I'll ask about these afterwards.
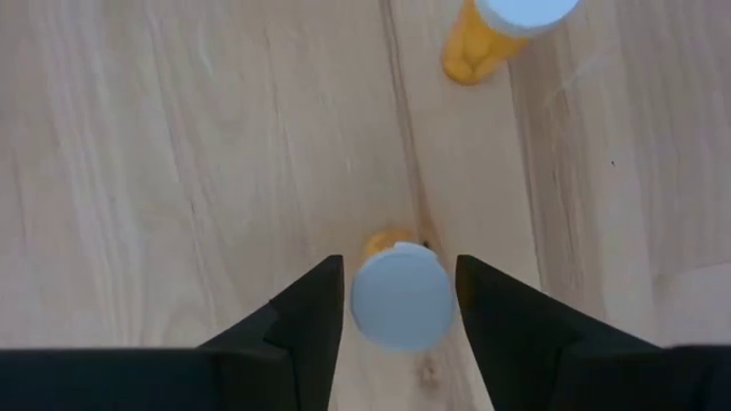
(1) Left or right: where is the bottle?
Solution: Right.
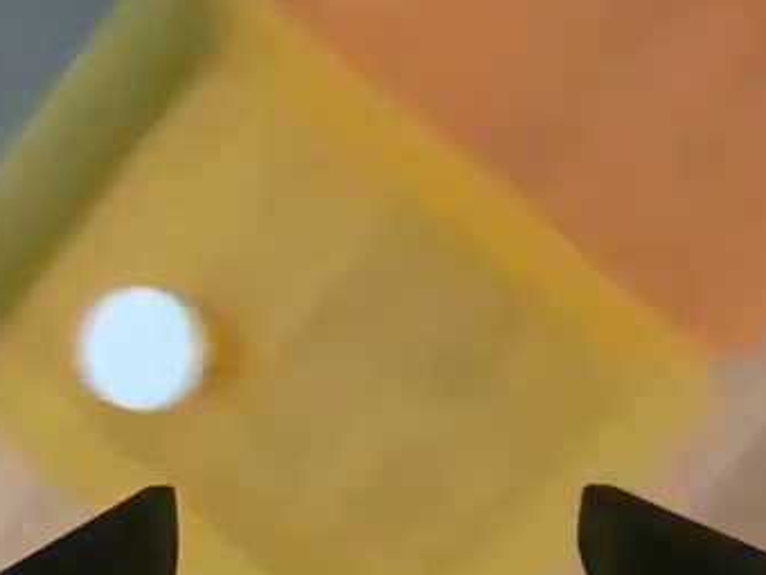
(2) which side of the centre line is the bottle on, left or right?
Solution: Left.
